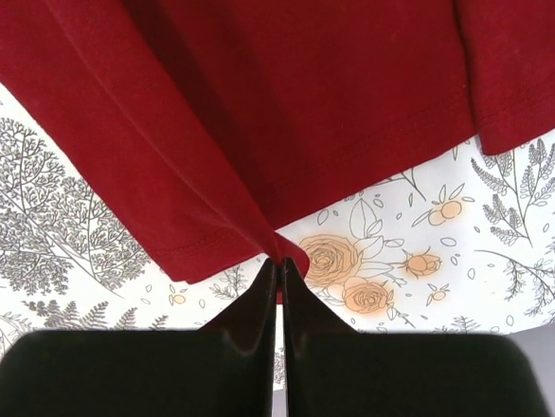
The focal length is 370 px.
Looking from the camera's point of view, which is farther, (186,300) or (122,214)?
(186,300)

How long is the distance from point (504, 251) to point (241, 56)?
0.171 metres

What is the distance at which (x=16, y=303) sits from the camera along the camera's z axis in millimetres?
234

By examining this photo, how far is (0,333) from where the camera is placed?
0.251 m

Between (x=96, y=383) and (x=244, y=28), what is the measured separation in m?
0.137

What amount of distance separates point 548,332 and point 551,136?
5.88 inches

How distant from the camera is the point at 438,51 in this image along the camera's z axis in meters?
0.142

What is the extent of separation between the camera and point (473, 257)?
0.670 feet

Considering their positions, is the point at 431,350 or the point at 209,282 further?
the point at 209,282

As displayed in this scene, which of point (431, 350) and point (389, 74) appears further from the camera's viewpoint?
point (389, 74)

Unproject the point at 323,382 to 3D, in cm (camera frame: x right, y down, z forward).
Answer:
(0.4, 1.5, 3.1)

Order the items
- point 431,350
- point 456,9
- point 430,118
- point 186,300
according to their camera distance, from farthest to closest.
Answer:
point 186,300
point 430,118
point 456,9
point 431,350

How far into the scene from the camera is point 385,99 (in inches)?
6.04

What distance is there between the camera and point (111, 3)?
126 mm

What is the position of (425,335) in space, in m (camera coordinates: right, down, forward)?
(0.013, 0.012, 0.033)

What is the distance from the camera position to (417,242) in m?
0.199

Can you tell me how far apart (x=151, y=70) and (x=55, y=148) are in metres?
0.072

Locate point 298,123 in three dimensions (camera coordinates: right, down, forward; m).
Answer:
(0.009, -0.036, 0.161)

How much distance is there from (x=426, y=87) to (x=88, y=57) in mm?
128

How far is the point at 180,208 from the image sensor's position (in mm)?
179

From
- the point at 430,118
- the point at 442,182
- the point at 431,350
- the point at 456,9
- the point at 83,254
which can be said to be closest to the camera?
the point at 431,350

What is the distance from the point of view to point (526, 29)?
0.442 feet

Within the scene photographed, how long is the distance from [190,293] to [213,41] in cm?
14.4
